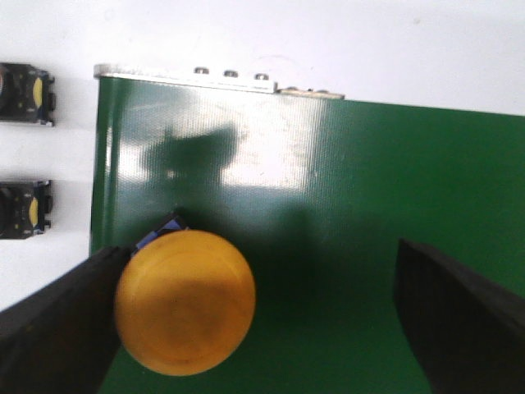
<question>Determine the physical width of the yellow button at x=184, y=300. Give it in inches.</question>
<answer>1.4</answer>
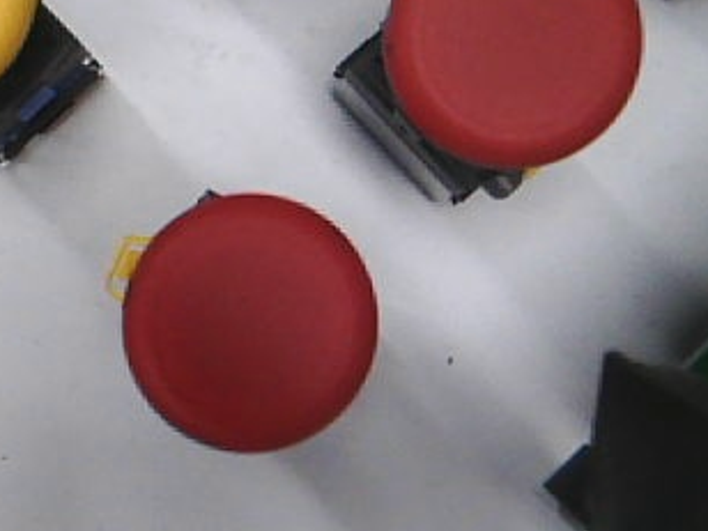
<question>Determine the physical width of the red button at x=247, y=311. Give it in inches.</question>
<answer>1.5</answer>
